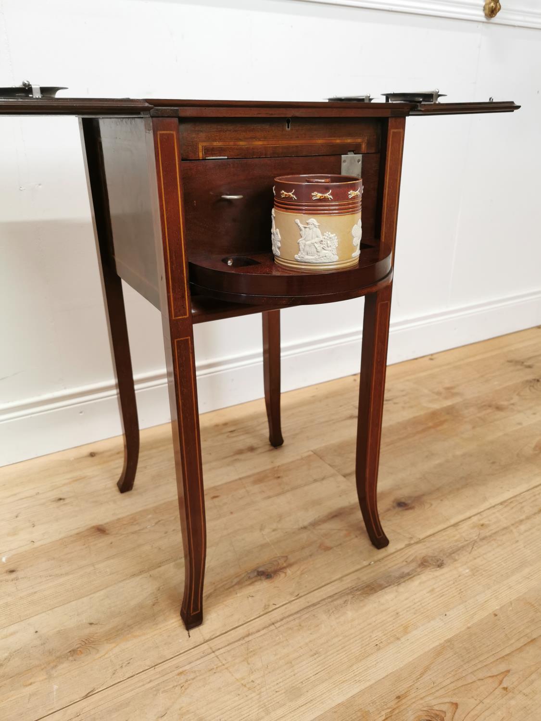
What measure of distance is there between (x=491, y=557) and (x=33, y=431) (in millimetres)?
1221

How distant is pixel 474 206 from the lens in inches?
86.5

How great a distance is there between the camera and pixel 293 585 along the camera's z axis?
1160 mm

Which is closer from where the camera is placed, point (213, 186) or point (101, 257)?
point (213, 186)

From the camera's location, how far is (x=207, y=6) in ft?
4.77

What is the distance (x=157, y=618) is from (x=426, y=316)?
1.57m

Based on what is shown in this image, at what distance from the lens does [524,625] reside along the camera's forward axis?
1.05 meters

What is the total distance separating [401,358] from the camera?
2.23 meters

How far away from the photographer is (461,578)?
1.17 m

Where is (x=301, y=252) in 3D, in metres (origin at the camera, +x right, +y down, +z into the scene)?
(0.05, -0.17, 0.87)

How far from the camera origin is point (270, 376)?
1570 millimetres

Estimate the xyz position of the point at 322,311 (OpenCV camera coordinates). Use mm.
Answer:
(181, -171, 1957)

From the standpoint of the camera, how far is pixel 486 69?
6.59ft

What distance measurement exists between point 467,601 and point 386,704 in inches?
11.4

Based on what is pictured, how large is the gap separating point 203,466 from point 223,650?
0.60 metres

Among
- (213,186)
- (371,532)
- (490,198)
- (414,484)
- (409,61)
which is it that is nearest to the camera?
(213,186)

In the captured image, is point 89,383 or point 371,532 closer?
point 371,532

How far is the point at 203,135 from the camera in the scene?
0.84 meters

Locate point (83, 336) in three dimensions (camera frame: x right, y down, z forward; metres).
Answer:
(-0.52, -0.07, 1.58)

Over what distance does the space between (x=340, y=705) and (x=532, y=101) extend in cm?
220

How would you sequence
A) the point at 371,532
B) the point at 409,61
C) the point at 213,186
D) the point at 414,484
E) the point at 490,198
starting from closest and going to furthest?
the point at 213,186 → the point at 371,532 → the point at 414,484 → the point at 409,61 → the point at 490,198

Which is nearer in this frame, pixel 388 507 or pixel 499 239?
pixel 388 507

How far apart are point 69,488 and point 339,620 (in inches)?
31.1
